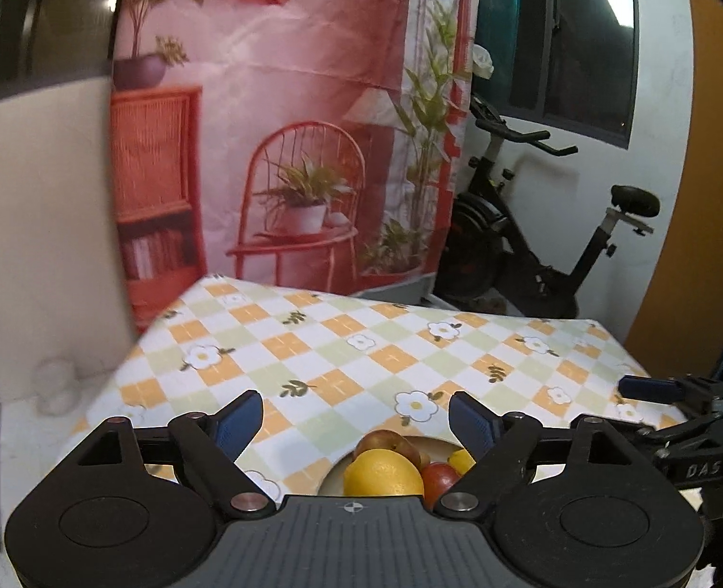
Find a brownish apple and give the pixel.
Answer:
(385, 441)

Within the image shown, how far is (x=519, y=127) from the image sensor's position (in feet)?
4.72

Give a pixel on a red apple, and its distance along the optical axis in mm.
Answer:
(440, 477), 244 mm

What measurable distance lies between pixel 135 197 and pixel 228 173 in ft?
0.78

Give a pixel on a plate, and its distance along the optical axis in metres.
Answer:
[432, 443], 0.337 metres

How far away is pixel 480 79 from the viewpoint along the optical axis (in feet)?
5.27

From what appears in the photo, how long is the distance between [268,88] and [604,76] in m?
1.47

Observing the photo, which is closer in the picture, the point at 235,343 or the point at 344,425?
the point at 344,425

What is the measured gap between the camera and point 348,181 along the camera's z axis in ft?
3.44

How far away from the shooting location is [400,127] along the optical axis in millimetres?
1091

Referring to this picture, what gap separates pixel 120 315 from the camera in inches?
37.86

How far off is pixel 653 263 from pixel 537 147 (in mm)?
733

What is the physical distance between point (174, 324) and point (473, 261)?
1.28m

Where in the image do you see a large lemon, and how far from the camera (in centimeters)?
[383,473], 22.4 centimeters

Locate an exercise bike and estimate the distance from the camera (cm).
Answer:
(553, 290), 123.6 cm

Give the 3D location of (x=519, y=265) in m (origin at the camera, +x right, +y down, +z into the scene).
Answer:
(0.641, -0.121, 1.347)

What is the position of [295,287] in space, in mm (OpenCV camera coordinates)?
(-201, -20, 1084)

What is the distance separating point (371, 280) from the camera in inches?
51.45

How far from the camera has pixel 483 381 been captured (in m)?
0.47

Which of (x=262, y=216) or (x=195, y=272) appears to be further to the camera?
(x=262, y=216)

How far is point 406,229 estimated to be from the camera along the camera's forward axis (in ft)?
4.31

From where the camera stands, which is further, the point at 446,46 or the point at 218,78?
the point at 446,46

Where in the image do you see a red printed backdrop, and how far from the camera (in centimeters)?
(290, 157), 88.5 centimeters
